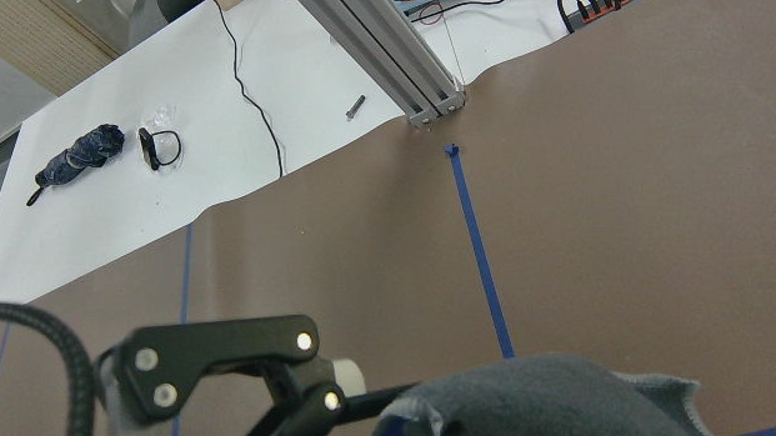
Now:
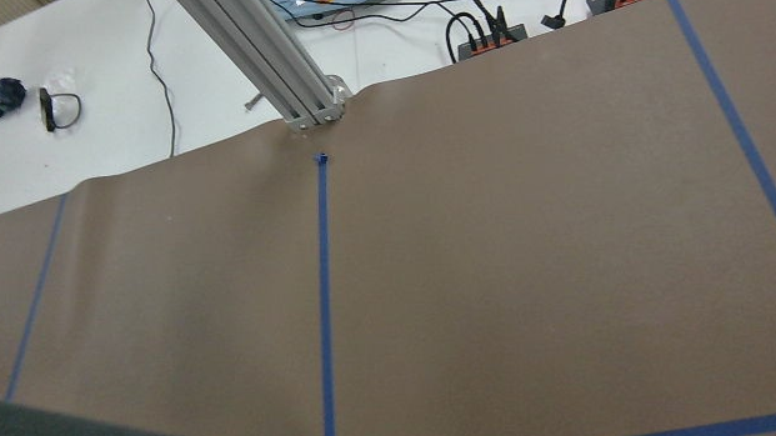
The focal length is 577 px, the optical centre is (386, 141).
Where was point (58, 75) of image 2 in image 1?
[152, 115]
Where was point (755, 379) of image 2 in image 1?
out of view
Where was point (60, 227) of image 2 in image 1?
[192, 257]
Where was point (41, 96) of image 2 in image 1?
[142, 136]
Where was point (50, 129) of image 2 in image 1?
[154, 167]
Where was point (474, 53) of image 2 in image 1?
[587, 20]
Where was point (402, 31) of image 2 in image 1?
[498, 14]
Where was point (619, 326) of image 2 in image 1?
out of view
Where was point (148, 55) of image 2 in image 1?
[236, 82]
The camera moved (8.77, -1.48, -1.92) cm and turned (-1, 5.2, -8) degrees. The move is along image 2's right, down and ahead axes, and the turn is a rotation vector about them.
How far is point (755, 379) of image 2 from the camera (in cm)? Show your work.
Match in image 1: out of view, so can't triangulate
Depth by eye ≈ 40.3 cm
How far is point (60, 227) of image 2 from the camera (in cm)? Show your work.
Match in image 1: (192, 257)
Lens distortion: small
Without the rotation = (192, 257) rotated by (1, -5.2, 8) degrees = (118, 218)
Shift in x = 118 − 60 = 58 px
Pixels from centre = 118 − 386 = -268 px
Depth = (focal length × move right − pixels from centre × move ahead) / shift = (577 × 8.77 − (-268) × (-1.92)) / 58 = (5060.29 − 514.56) / 58 = 4545.73 / 58 = 78.4 cm
